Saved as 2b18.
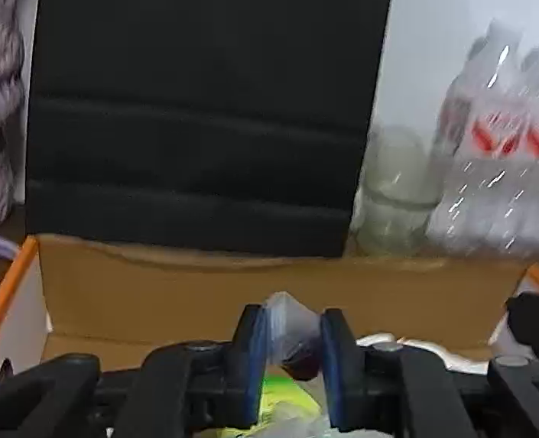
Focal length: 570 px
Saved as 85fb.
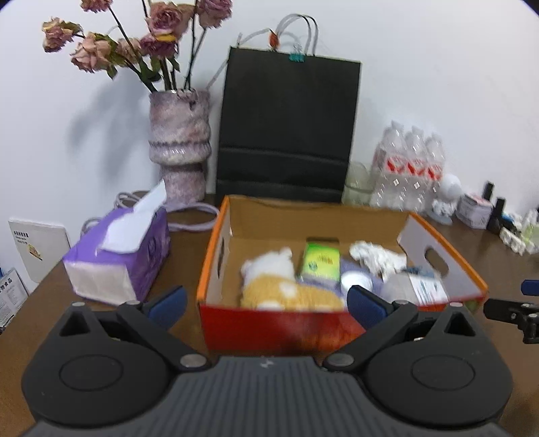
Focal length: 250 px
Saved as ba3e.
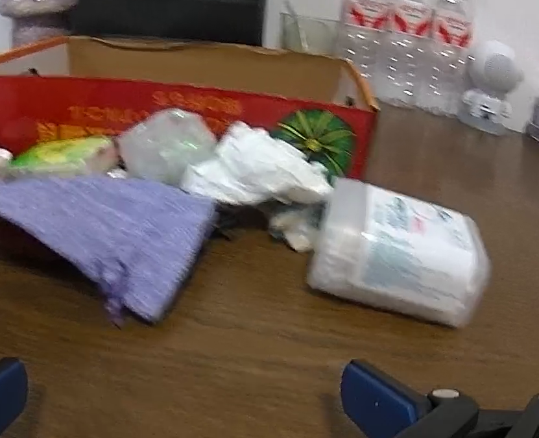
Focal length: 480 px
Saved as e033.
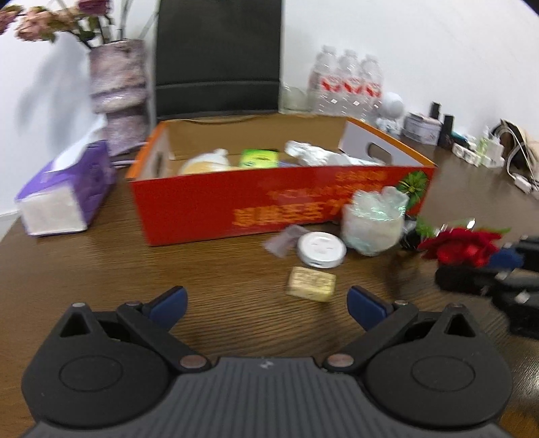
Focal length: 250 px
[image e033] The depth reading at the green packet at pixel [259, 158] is 34cm.
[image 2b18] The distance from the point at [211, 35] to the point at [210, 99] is 5cm.
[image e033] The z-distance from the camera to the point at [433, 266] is 21cm.
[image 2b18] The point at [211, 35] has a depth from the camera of 39cm.
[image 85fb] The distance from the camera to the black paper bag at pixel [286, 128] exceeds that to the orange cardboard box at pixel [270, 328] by 25cm.
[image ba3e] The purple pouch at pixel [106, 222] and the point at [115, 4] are 50cm apart.
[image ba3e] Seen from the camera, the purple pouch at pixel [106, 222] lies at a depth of 22cm.
